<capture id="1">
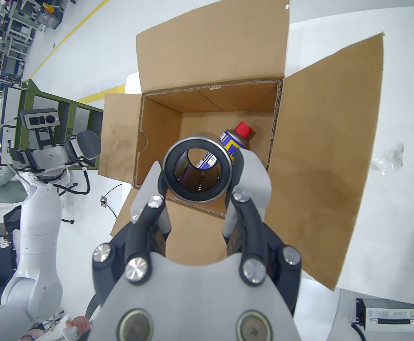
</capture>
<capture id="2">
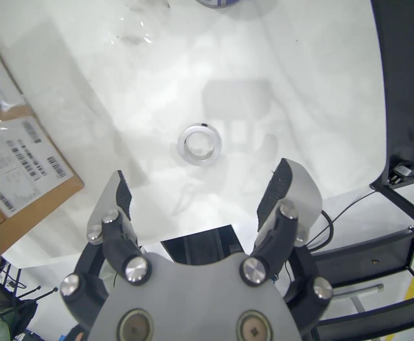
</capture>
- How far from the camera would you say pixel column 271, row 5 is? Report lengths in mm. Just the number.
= 124
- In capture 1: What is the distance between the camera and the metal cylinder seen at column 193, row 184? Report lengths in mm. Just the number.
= 124
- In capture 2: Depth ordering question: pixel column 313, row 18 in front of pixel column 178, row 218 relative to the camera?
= Yes
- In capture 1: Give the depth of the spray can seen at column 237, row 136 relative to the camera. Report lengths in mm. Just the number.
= 349
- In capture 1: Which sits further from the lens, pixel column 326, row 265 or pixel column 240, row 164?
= pixel column 326, row 265
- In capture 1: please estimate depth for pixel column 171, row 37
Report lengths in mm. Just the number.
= 284
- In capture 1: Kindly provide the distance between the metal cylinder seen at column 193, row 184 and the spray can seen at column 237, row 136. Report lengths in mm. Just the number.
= 254
